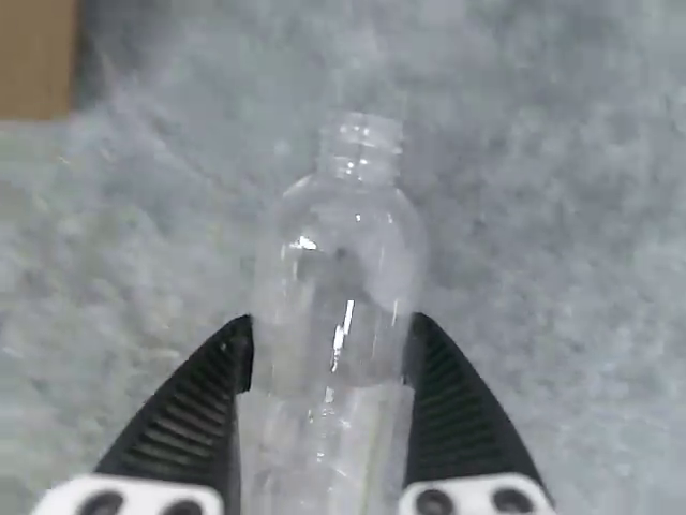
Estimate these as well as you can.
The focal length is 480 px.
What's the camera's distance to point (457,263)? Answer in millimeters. 136 millimeters.
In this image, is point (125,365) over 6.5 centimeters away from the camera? Yes.
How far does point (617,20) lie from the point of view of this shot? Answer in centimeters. 12.2 centimeters.
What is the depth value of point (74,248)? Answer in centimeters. 12.6 centimeters.
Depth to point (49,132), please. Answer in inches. 4.7 inches.
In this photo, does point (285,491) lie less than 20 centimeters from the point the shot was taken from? Yes.
